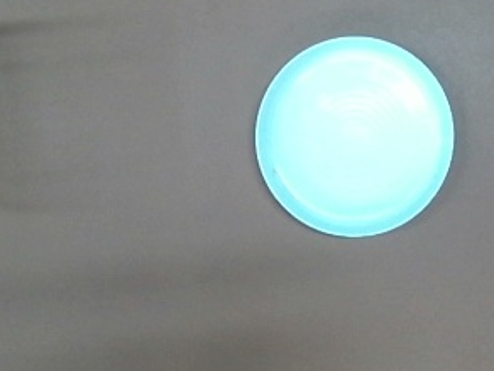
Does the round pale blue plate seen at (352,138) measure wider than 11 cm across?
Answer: yes
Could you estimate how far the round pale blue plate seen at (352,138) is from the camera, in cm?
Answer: 62.6
